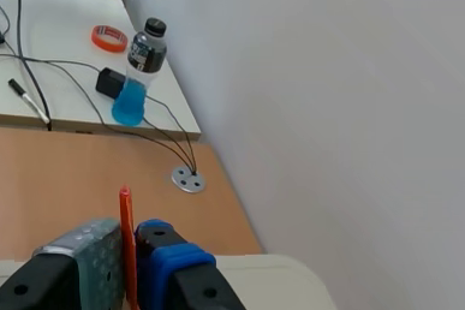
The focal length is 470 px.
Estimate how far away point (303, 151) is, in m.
0.799
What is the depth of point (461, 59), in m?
0.550
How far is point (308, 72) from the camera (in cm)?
77.8
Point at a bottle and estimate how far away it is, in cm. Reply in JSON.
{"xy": [148, 49], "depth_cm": 87.0}
